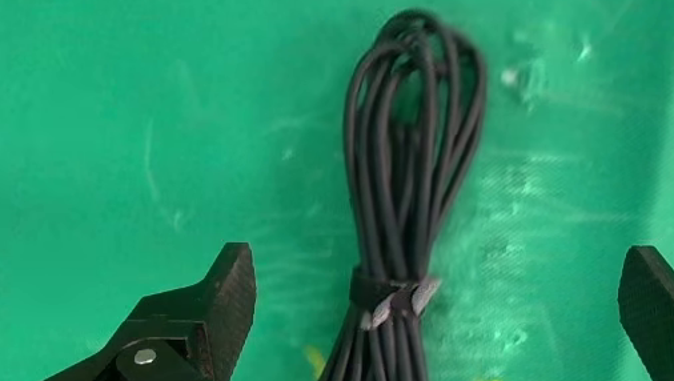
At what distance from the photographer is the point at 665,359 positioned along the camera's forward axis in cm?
12.2

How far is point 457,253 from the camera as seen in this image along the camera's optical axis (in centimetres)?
20.7

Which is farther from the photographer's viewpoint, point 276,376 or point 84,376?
point 276,376

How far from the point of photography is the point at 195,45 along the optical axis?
216 mm

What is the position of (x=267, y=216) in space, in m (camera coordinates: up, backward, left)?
(-0.010, -0.218, 0.025)

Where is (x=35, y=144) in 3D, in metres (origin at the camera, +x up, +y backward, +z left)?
(0.017, -0.231, 0.111)

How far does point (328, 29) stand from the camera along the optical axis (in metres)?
0.207

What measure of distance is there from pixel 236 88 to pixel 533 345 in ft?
0.469

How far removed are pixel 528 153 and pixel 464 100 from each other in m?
0.030

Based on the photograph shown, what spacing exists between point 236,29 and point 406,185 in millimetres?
83

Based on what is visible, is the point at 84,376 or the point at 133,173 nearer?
the point at 84,376

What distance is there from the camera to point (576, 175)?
196 millimetres

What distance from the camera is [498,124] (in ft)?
0.655

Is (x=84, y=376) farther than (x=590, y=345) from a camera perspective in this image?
No

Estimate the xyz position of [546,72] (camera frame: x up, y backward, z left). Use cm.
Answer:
(4.1, -19.5, -7.2)

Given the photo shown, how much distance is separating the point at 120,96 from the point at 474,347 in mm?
159

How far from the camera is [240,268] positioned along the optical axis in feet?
0.489

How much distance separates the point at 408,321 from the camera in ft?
0.639

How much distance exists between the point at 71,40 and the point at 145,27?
2.8 cm

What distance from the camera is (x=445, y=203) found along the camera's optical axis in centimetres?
19.4

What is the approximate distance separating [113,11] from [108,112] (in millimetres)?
36
